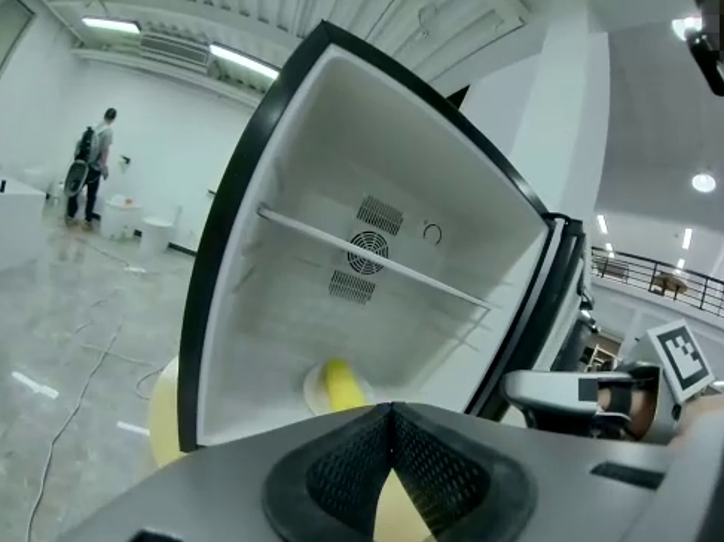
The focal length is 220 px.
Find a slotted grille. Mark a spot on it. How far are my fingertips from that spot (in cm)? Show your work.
Where the fingertips would meet: pixel (400, 399), depth: about 11.0 cm
Slotted grille: pixel (378, 214), depth: about 40.2 cm
Forward = object depth - fingertip depth = 40.2 - 11.0 = 29.2 cm
Right of the fingertips: about -2.1 cm
Down from the fingertips: about -20.7 cm
Total distance = sqrt(forward^2 + right^2 + down^2) = sqrt(29.2^2 + (-2.1)^2 + (-20.7)^2) = 35.9 cm
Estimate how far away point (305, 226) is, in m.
0.204
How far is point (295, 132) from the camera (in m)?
0.171
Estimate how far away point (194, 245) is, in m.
2.298
